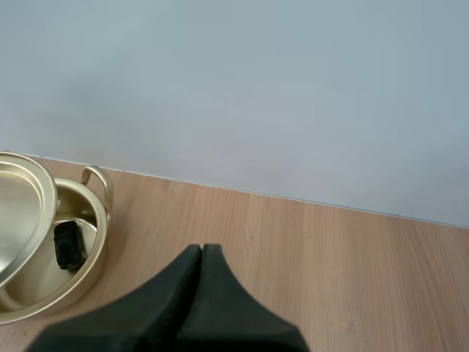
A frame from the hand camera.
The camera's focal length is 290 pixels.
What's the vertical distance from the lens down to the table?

About 36.9 centimetres

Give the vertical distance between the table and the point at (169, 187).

About 0.0 centimetres

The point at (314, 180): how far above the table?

About 5.6 centimetres

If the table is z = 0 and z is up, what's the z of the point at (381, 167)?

About 10.4 centimetres

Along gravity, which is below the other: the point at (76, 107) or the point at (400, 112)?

The point at (76, 107)

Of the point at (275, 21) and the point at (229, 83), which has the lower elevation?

The point at (229, 83)

